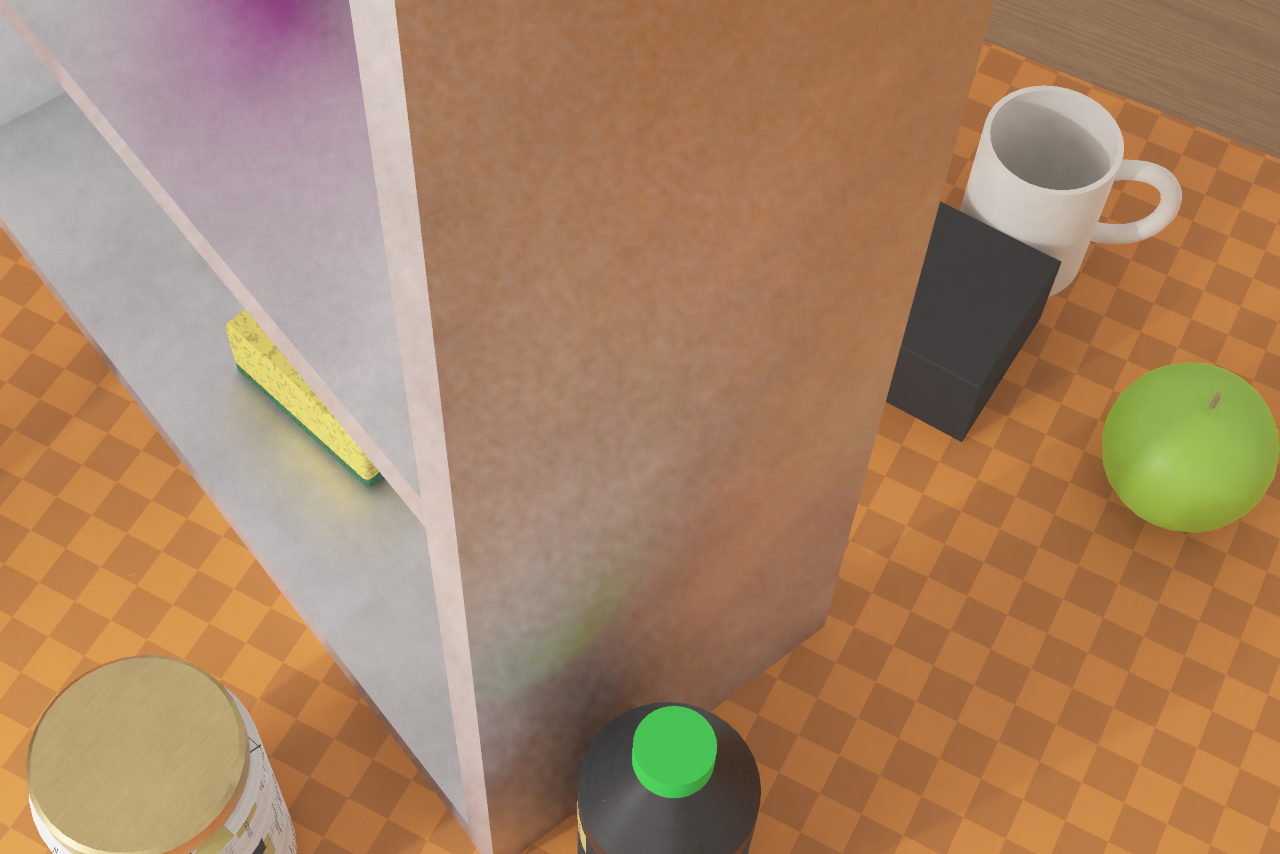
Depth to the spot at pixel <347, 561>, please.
0.846 m

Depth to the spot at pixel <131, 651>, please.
0.840 m

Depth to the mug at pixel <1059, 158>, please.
0.947 m

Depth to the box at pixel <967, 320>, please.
0.884 m

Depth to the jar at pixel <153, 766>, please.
0.680 m

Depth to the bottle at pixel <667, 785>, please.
0.666 m

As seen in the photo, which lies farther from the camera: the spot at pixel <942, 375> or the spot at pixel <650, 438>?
The spot at pixel <942, 375>

